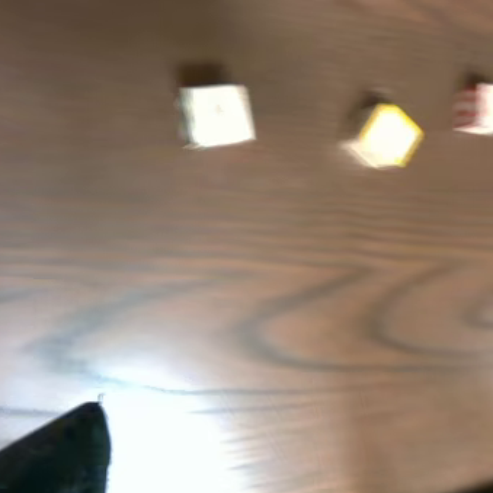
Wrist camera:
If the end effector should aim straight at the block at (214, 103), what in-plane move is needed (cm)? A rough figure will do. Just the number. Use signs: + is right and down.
(-6, -4)
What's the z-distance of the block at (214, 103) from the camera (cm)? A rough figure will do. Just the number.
26
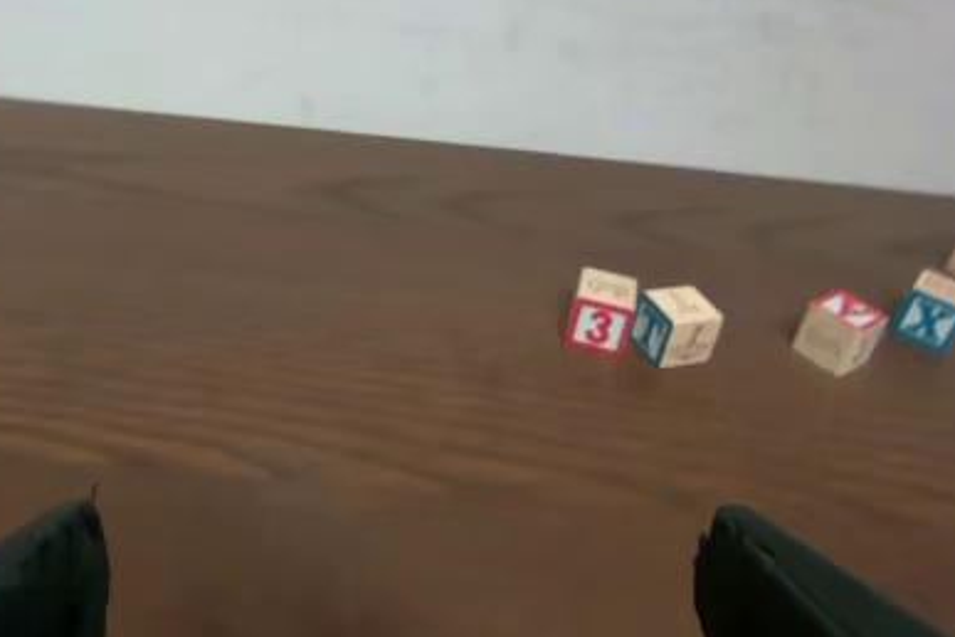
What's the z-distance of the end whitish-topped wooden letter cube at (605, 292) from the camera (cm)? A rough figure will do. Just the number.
40
